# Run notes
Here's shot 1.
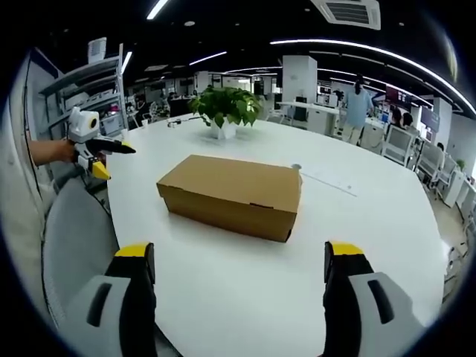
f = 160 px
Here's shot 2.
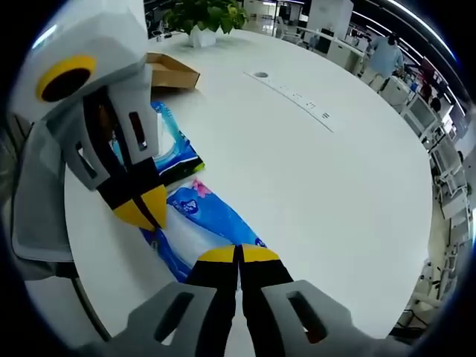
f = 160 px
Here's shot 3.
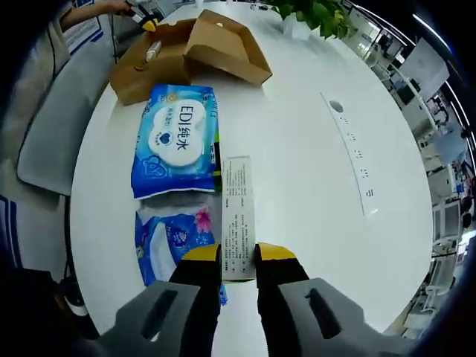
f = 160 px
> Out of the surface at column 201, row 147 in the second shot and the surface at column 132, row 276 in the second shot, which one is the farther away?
Probably the surface at column 201, row 147 in the second shot.
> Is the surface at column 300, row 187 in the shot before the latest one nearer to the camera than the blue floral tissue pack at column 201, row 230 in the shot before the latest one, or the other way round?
The blue floral tissue pack at column 201, row 230 in the shot before the latest one, I think.
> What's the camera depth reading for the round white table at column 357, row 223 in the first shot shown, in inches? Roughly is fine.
It's about 12in away.
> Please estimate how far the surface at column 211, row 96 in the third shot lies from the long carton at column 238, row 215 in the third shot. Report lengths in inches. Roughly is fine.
The distance is about 7in.
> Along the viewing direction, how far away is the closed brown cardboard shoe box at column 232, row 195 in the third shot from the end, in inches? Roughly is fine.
11in, roughly.
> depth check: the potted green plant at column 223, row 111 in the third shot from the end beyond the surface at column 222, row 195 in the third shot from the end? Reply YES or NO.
YES
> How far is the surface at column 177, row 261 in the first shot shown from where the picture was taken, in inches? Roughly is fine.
Around 10in.
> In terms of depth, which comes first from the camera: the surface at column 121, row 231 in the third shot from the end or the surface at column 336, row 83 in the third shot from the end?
It's the surface at column 121, row 231 in the third shot from the end.
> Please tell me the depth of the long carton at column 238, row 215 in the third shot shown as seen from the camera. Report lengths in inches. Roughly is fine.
It's about 5in away.
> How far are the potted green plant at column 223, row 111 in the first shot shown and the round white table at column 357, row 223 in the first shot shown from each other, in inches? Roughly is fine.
It comes to 28in.
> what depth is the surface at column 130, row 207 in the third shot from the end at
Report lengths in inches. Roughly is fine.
The depth is 15in.
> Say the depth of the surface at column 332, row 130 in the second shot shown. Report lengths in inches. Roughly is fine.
I'd estimate 11in.
